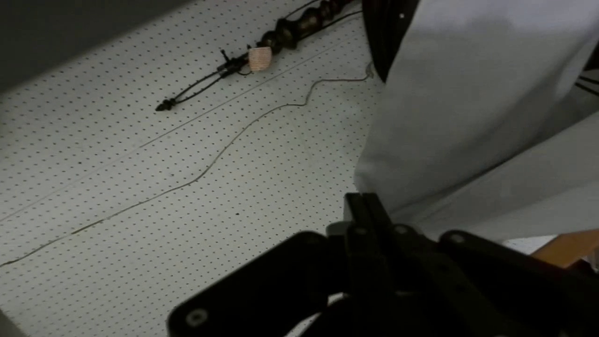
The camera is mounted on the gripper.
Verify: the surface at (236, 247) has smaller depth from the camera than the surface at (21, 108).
Nope.

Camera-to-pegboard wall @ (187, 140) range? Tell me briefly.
Close to 0.828 m.

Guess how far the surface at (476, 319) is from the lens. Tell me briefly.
That's 0.075 m.

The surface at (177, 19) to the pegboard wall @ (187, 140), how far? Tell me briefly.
0.273 m

